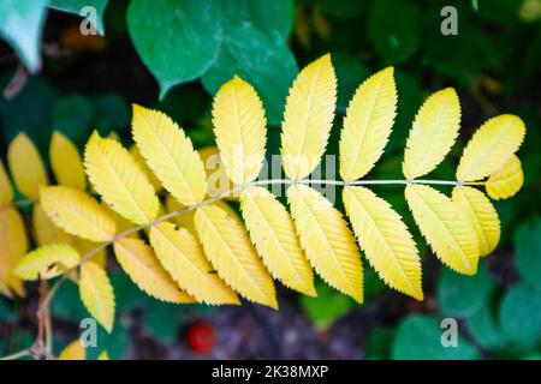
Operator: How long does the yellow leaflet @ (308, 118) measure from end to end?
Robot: 4.9 centimeters
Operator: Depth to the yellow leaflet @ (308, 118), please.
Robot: 29.9 centimeters
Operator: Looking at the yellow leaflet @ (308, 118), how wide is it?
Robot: 1.9 centimeters
